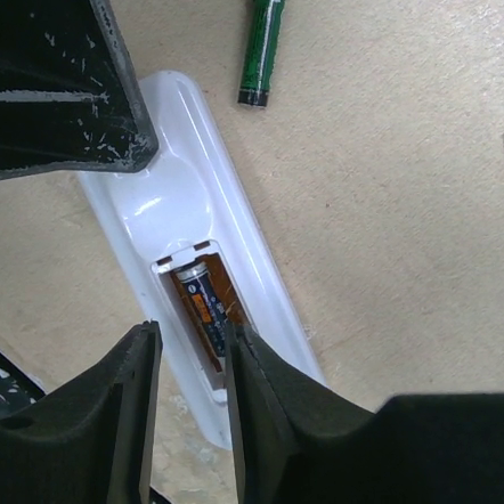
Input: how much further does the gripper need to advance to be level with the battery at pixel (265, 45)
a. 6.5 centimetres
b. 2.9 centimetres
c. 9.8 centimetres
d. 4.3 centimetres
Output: a
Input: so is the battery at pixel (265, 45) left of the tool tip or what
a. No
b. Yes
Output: a
